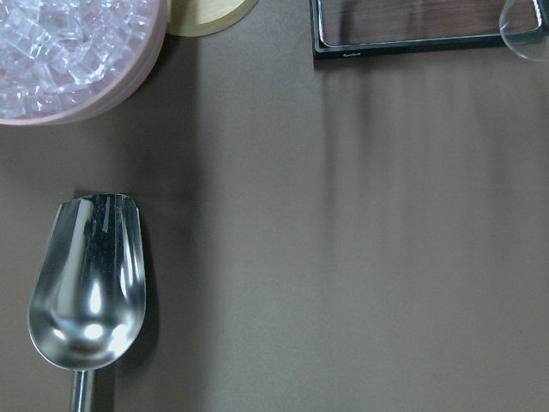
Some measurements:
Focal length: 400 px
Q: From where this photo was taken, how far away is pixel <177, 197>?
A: 36.5 centimetres
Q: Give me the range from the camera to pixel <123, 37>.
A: 29.5 centimetres
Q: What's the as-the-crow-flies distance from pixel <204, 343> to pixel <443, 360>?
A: 21.7 centimetres
